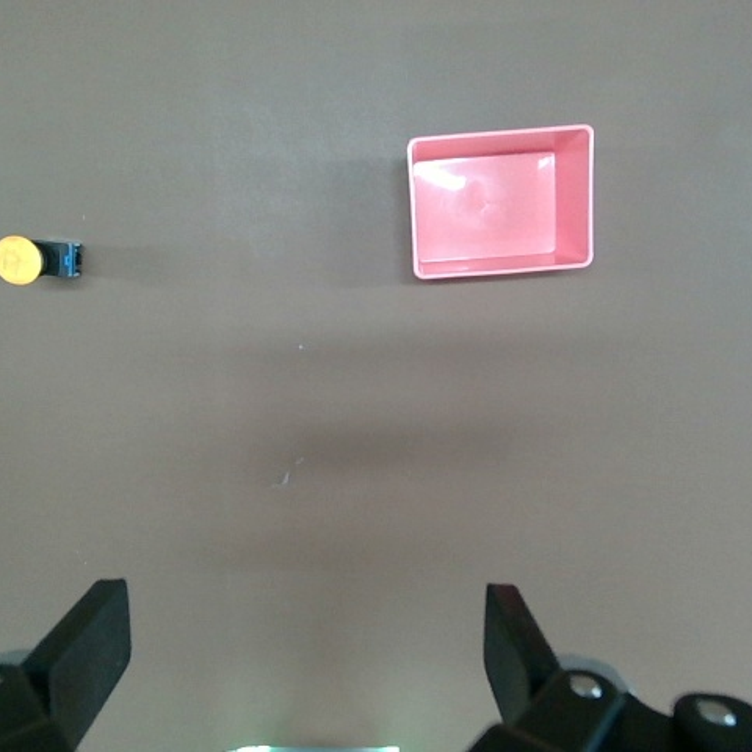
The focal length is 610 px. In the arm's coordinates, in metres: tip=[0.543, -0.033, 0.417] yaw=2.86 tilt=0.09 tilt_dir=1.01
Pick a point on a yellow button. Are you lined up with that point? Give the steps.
Yellow button: at (16, 254)
Going straight down, the gripper lands at: (348, 353)
Error right in the picture: about -0.263 m
Error up in the picture: about 0.096 m
Picture right, in the arm's axes = (cos(yaw), sin(yaw)) = (cos(2.86), sin(2.86)) = (-0.961, 0.278)
Picture up, in the arm's axes = (-sin(yaw), cos(yaw)) = (-0.278, -0.961)
Move = error right * picture right + error up * picture up = -0.263 * (-0.961, 0.278) + 0.096 * (-0.278, -0.961) = (0.226, -0.165) m
Goal = tip + move = (0.543, -0.033) + (0.226, -0.165) = (0.769, -0.198) m
Length of the move = sqrt(0.226^2 + (-0.165)^2) = 0.280 m
Lined up (within 0.02 m)? 0.280 >= 0.02, so no
